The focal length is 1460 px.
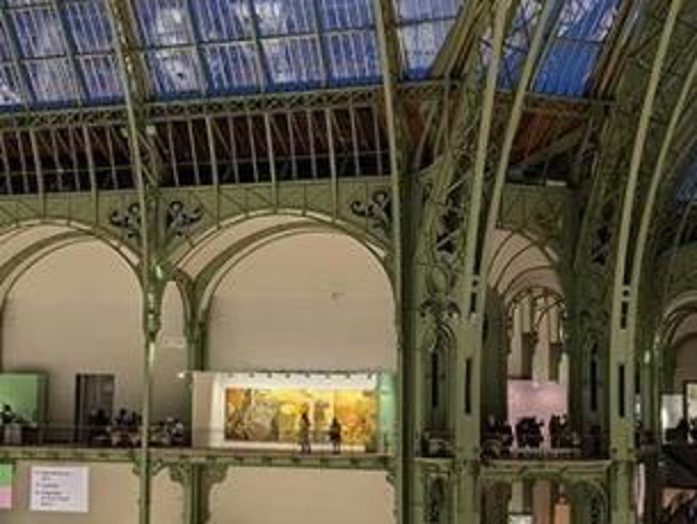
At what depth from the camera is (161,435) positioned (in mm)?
44829

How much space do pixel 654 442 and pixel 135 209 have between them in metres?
22.2

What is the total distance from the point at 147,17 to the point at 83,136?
533 cm

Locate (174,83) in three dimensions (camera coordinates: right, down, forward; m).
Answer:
(-5.07, -5.20, 42.31)

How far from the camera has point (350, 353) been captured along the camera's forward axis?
45.7 metres

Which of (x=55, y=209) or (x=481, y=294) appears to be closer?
(x=481, y=294)

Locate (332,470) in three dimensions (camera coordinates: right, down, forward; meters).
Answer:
(-0.50, 6.34, 44.93)

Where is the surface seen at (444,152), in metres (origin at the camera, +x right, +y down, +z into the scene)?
(2.57, -2.95, 39.24)

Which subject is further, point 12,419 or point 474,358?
point 12,419

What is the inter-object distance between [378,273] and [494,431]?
6.38 meters

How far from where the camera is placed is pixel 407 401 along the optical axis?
41.0 metres

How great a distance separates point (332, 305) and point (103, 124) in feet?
29.9

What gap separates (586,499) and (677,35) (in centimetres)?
1362

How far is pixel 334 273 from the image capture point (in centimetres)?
4598

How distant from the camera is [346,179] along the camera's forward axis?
41972 mm

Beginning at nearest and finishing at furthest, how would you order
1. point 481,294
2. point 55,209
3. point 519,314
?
1. point 481,294
2. point 55,209
3. point 519,314

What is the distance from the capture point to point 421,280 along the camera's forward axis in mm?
40891

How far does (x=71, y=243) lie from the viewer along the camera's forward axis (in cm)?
4892

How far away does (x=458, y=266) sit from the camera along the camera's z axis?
38155 mm

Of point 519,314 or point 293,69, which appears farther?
point 519,314

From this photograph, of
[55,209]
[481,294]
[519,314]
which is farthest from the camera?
[519,314]

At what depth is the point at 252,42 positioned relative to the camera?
4083 centimetres

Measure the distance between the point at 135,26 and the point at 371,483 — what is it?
50.9 ft
